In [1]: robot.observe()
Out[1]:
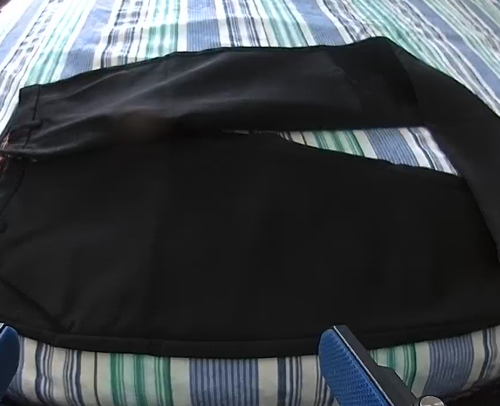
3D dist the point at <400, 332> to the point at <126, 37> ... 0.551 m
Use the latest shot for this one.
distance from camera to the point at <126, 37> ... 0.521 m
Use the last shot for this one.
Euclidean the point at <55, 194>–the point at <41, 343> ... 0.152 m
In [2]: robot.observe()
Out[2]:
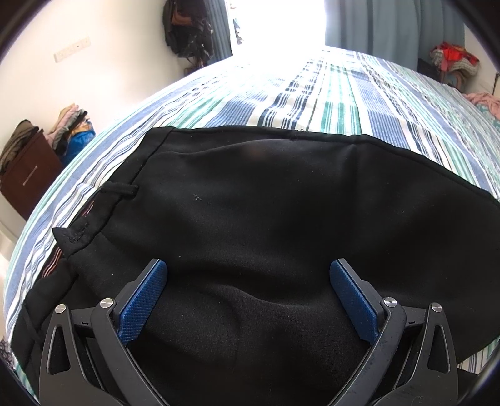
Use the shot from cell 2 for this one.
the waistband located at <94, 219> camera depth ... 0.123 m
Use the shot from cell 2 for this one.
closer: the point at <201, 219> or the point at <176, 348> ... the point at <176, 348>
